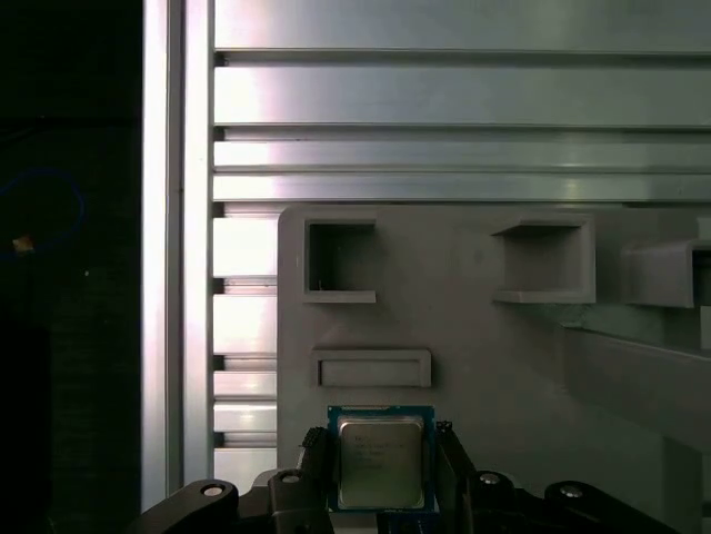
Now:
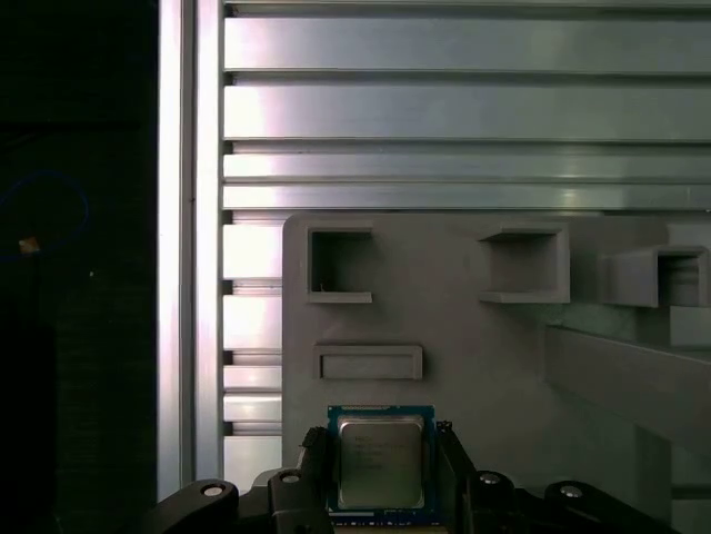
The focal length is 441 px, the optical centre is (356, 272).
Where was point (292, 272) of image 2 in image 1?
[288, 268]
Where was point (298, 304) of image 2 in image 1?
[294, 303]
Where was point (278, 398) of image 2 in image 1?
[273, 407]
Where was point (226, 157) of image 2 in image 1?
[216, 144]
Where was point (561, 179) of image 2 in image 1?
[578, 169]
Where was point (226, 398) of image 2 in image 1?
[216, 407]
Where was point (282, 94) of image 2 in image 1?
[277, 75]
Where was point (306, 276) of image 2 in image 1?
[302, 273]
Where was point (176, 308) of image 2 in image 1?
[161, 309]
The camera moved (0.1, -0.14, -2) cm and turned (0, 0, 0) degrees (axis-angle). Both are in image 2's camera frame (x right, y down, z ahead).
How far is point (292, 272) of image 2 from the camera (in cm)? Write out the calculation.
In image 1: (288, 268)
Lens distortion: small
With the camera's turn undone = (288, 268) rotated by (0, 0, 0) degrees = (288, 268)
Disparity in x = 288 - 292 = -4 px, too small to triangulate
Estimated depth ≈ 24.3 cm
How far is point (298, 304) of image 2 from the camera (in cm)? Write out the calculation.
In image 1: (294, 303)
Lens distortion: small
With the camera's turn undone = (294, 303) rotated by (0, 0, 0) degrees = (294, 303)
Disparity in x = 294 - 298 = -4 px, too small to triangulate
Estimated depth ≈ 24.2 cm
